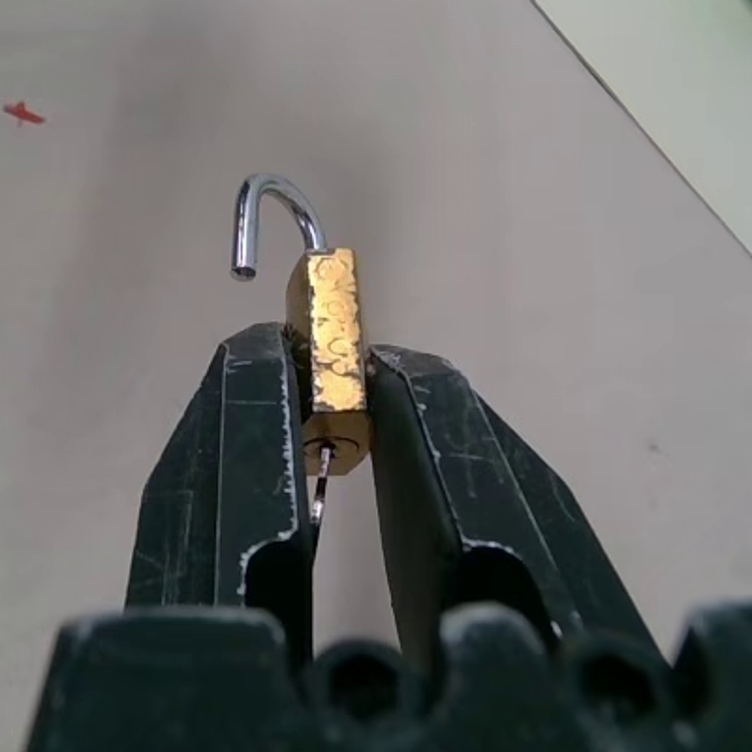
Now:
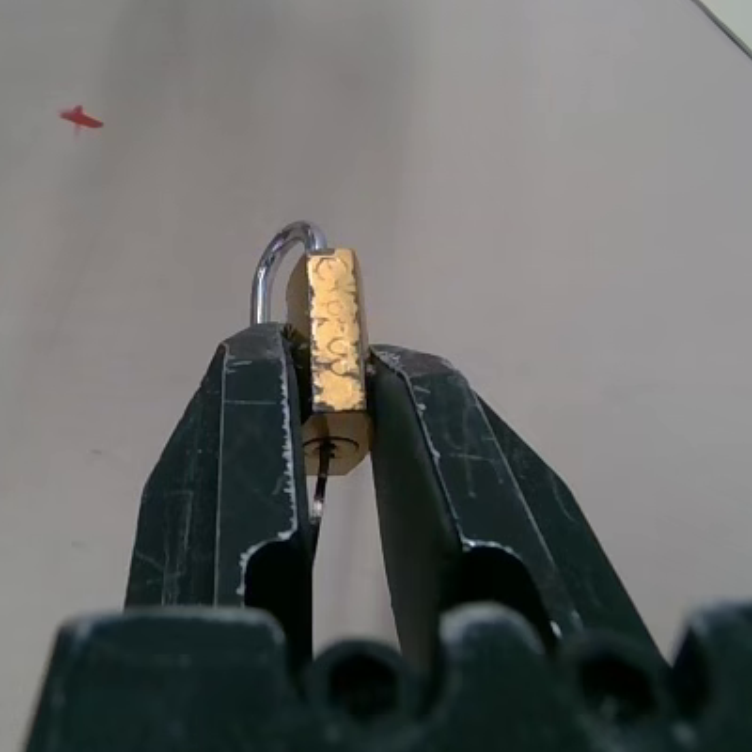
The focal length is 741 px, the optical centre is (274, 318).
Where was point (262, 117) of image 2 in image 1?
[254, 160]
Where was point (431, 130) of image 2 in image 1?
[408, 174]
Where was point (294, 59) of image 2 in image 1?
[277, 104]
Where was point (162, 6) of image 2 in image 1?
[146, 48]
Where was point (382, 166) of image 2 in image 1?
[368, 207]
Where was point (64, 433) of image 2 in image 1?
[101, 468]
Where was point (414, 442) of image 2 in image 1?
on the gripper
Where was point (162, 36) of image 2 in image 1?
[150, 78]
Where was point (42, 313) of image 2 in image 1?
[63, 351]
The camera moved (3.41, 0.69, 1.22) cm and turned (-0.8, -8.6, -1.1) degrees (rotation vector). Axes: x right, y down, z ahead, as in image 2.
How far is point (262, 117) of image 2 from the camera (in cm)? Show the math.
Same point in image 1: (254, 160)
Lens distortion: small
Without the rotation = (254, 160) rotated by (0.8, 8.6, 1.1) degrees = (369, 149)
Disparity in x = 369 − 262 = 107 px
Pixels from centre = 369 − 274 = 95 px
Depth = (focal length × move right − pixels from centre × move ahead) ÷ disparity = (741 × 3.41 − 95 × 1.22) ÷ 107 = (2526.81 − 115.9) ÷ 107 = 2410.91 ÷ 107 = 22.5 cm
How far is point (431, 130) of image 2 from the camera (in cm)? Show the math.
Same point in image 1: (408, 174)
Lens distortion: small
Without the rotation = (408, 174) rotated by (0.8, 8.6, 1.1) degrees = (531, 161)
Disparity in x = 531 − 431 = 100 px
Pixels from centre = 531 − 274 = 257 px
Depth = (focal length × move right − pixels from centre × move ahead) ÷ disparity = (741 × 3.41 − 257 × 1.22) ÷ 100 = (2526.81 − 313.54) ÷ 100 = 2213.27 ÷ 100 = 22.1 cm
